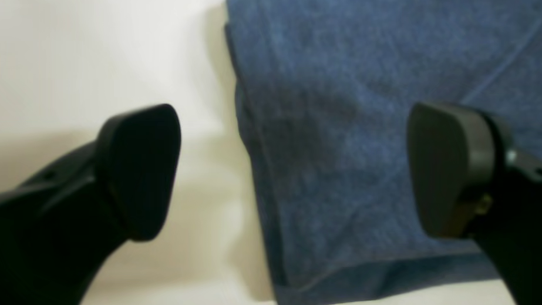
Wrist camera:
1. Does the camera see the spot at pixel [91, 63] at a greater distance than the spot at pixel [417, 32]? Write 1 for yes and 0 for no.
1
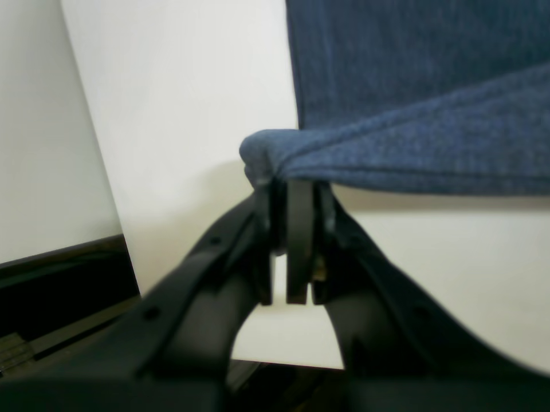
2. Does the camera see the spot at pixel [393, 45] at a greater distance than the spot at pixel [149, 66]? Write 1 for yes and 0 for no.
0
